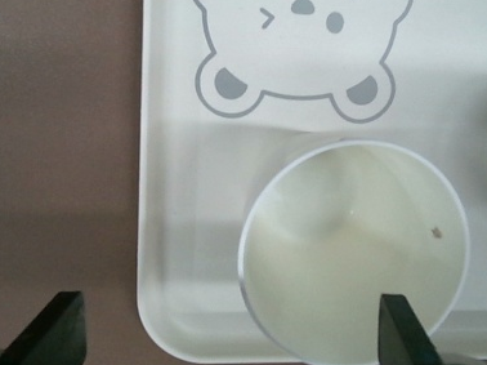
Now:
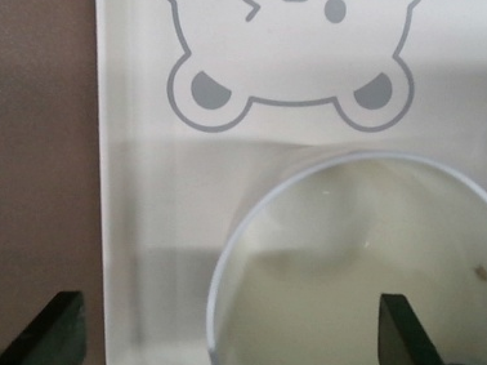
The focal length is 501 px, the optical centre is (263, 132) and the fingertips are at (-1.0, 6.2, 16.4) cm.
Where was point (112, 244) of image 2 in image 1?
[147, 206]
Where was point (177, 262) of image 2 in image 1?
[197, 224]
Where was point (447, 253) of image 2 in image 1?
[413, 223]
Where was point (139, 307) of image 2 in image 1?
[164, 260]
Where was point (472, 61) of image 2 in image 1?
[442, 69]
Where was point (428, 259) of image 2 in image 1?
[398, 227]
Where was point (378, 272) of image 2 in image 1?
[359, 235]
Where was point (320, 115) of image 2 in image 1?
[318, 108]
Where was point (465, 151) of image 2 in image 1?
[433, 142]
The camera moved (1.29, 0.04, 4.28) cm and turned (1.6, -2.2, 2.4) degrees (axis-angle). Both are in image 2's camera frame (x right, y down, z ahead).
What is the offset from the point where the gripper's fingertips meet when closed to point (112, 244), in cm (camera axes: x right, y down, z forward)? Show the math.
Same point in image 1: (147, 206)
Lens distortion: small
With the camera's turn undone = (147, 206) rotated by (-1.6, 2.2, -2.4) degrees = (170, 224)
Parallax in x = 170 − 112 = 58 px
Pixels from centre = 170 − 263 = -93 px
Depth = (focal length × move right − pixels from centre × move ahead) ÷ parallax = (501 × 1.29 − (-93) × 4.28) ÷ 58 = (646.29 − (-398.04)) ÷ 58 = 1044.33 ÷ 58 = 18.0 cm
Right of the camera = (x − centre x) × depth ÷ focal length = (112 − 263) × 18.0 ÷ 501 = -5.4 cm
Down from the camera = (y − centre y) × depth ÷ focal length = (244 − 132) × 18.0 ÷ 501 = 4.0 cm
From the fingertips = (right, down, depth) − fingertips = (-5.4, 4.0, 18.0) − (-1.0, 6.2, 16.4) = (-4.4, -2.2, 1.6) cm
Is that point where the fingertips would close? no
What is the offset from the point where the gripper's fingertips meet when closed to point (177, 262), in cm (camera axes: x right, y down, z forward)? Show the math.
Same point in image 1: (197, 224)
Lens distortion: small
With the camera's turn undone = (197, 224) rotated by (-1.6, 2.2, -2.4) degrees = (220, 240)
Parallax in x = 220 − 177 = 43 px
Pixels from centre = 220 − 263 = -43 px
Depth = (focal length × move right − pixels from centre × move ahead) ÷ parallax = (501 × 1.29 − (-43) × 4.28) ÷ 43 = (646.29 − (-184.04)) ÷ 43 = 830.33 ÷ 43 = 19.3 cm
Right of the camera = (x − centre x) × depth ÷ focal length = (177 − 263) × 19.3 ÷ 501 = -3.3 cm
Down from the camera = (y − centre y) × depth ÷ focal length = (262 − 132) × 19.3 ÷ 501 = 5.0 cm
From the fingertips = (right, down, depth) − fingertips = (-3.3, 5.0, 19.3) − (-1.0, 6.2, 16.4) = (-2.3, -1.2, 2.9) cm
Is that point where the fingertips would close? no
